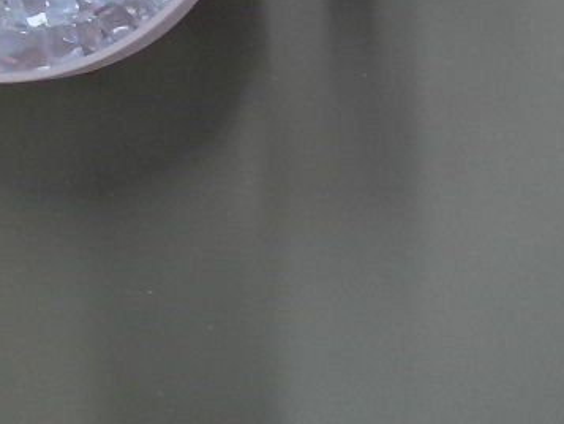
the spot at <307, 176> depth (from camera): 386 millimetres
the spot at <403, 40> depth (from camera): 381 millimetres
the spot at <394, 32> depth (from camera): 381 millimetres
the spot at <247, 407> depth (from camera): 390 millimetres
